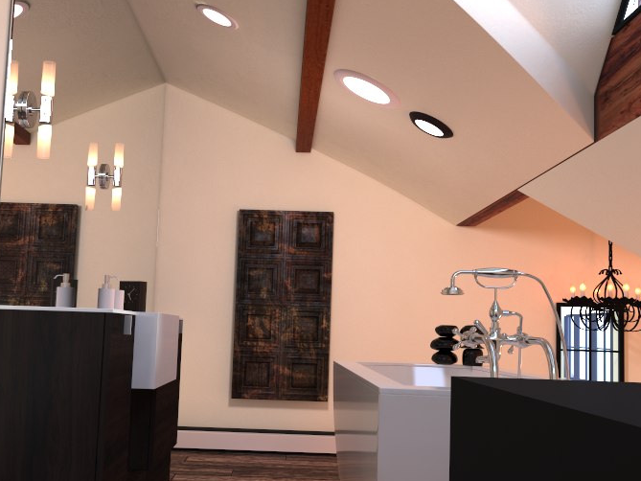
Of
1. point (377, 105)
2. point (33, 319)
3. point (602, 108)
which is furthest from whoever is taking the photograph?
point (377, 105)

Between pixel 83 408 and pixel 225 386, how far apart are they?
3230 millimetres

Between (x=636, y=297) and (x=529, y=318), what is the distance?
0.68 meters

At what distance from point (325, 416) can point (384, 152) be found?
1842mm

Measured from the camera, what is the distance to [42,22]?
9.69 feet

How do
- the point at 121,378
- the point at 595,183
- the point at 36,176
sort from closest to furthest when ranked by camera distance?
the point at 121,378
the point at 36,176
the point at 595,183

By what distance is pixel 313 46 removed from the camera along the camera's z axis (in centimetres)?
373

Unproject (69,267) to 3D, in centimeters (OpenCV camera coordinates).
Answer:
(-103, 11, 341)

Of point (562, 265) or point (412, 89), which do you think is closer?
point (412, 89)

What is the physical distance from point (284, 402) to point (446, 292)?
130 inches

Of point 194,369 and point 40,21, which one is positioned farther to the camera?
point 194,369

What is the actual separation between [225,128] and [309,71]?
1.93m

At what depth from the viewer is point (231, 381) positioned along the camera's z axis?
5.70 m

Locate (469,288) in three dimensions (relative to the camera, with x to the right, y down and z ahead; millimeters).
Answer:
(1011, 330, 5842)

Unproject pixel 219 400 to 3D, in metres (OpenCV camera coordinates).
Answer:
(-0.68, 1.08, 5.68)

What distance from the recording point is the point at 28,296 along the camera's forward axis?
286cm

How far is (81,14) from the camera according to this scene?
11.5ft

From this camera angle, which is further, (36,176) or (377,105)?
(377,105)

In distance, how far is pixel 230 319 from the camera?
226 inches

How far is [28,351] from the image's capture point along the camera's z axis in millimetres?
2510

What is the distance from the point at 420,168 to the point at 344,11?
1.78m

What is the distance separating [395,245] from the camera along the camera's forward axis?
5853 mm

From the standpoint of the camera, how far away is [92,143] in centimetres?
375
